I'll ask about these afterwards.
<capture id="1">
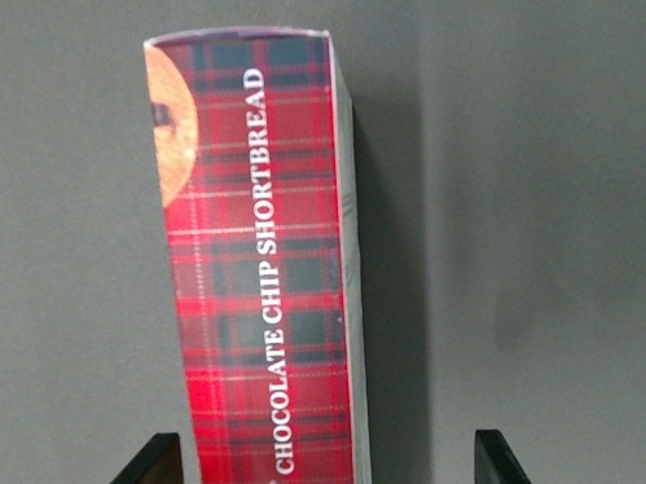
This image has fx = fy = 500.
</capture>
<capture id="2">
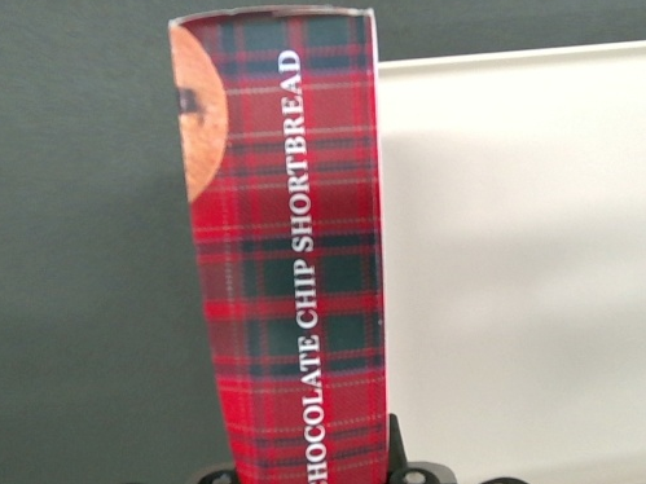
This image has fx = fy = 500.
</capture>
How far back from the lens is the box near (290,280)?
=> 105 mm
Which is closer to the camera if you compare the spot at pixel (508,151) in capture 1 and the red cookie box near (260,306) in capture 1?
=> The red cookie box near (260,306) in capture 1
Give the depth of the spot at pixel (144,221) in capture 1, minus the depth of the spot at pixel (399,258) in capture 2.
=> -90 mm
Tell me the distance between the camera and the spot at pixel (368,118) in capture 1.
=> 188 mm
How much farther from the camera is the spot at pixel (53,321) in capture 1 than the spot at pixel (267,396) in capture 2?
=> 103 mm
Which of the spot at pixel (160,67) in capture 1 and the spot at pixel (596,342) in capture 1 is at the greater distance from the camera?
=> The spot at pixel (596,342) in capture 1
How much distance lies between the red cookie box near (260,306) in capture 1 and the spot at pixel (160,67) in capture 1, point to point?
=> 55 mm
